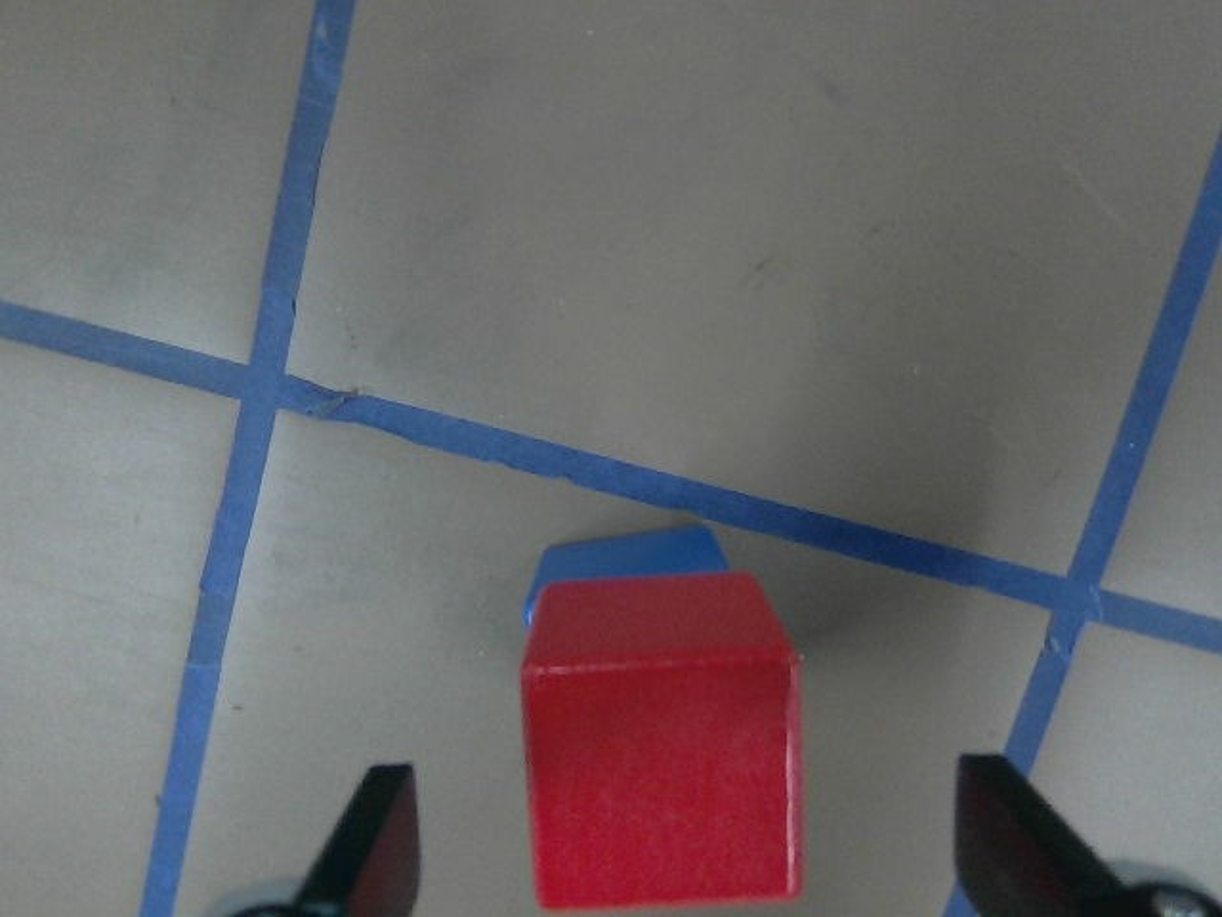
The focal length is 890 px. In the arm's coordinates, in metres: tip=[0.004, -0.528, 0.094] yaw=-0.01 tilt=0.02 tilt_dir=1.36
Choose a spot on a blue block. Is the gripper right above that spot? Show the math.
Blue block: at (669, 553)
Spot straight below the gripper: (680, 778)
Offset right in the picture ≈ 0.003 m
Offset up in the picture ≈ 0.027 m
Picture right, in the arm's axes = (cos(yaw), sin(yaw)) = (cos(-0.01), sin(-0.01)) = (1.000, -0.010)
Picture up, in the arm's axes = (-sin(yaw), cos(yaw)) = (0.010, 1.000)
Move = offset right · picture right + offset up · picture up = 0.003 · (1.000, -0.010) + 0.027 · (0.010, 1.000) = (0.003, 0.027) m
New position = tip + move = (0.004, -0.528) + (0.003, 0.027) = (0.007, -0.501) m
Distance to move = √(0.003² + 0.027²) = 0.027 m
Lined up (within 0.02 m)? 0.027 ≥ 0.02, so no
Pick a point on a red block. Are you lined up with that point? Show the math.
Red block: at (659, 679)
Spot straight below the gripper: (680, 778)
Offset right in the picture ≈ -0.003 m
Offset up in the picture ≈ 0.020 m
Picture right, in the arm's axes = (cos(yaw), sin(yaw)) = (cos(-0.01), sin(-0.01)) = (1.000, -0.010)
Picture up, in the arm's axes = (-sin(yaw), cos(yaw)) = (0.010, 1.000)
Move = offset right · picture right + offset up · picture up = -0.003 · (1.000, -0.010) + 0.020 · (0.010, 1.000) = (-0.003, 0.020) m
New position = tip + move = (0.004, -0.528) + (-0.003, 0.020) = (0.001, -0.508) m
Distance to move = √((-0.003)² + 0.020²) = 0.02022 m
Lined up (within 0.02 m)? 0.02022 ≥ 0.02, so no
